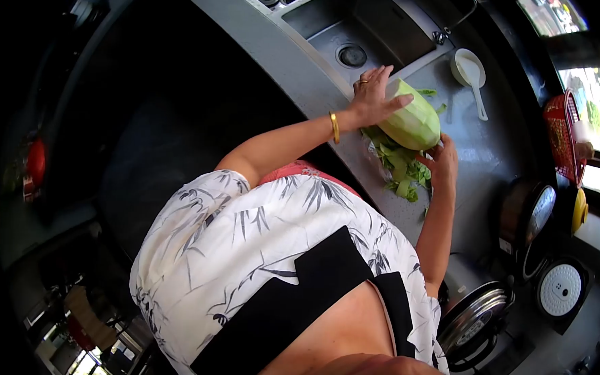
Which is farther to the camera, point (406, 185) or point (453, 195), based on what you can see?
point (406, 185)

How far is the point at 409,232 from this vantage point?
496 mm

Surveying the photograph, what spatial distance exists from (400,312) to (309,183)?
183 millimetres

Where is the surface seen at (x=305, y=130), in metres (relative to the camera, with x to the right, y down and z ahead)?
(0.008, -0.088, 0.319)

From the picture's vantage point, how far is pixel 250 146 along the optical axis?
31.2 cm

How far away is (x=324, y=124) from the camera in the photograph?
0.320 meters

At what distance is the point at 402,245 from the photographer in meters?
0.266

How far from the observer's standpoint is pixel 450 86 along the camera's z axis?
1.379 ft

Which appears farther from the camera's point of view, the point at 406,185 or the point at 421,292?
the point at 406,185

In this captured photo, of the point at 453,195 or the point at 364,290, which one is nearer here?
the point at 364,290

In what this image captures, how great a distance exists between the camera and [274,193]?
223mm

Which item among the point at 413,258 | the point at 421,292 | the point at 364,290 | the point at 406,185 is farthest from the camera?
the point at 406,185

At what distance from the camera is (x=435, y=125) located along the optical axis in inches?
13.52

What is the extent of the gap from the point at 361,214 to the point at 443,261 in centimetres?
24.9

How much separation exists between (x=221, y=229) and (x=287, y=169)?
31.2 centimetres

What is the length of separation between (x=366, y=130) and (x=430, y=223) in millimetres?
251

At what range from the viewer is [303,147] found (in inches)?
13.14

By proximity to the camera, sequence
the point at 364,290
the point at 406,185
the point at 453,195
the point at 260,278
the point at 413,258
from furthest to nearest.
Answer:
1. the point at 406,185
2. the point at 453,195
3. the point at 413,258
4. the point at 364,290
5. the point at 260,278

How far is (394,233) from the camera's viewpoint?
10.50 inches

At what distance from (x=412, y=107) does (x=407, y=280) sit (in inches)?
12.01

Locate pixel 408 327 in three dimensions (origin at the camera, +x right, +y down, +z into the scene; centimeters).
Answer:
(12.0, 15.7, 17.3)

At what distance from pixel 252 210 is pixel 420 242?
13.38 inches

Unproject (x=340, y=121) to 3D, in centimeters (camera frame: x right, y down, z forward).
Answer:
(6.3, -10.7, 32.2)
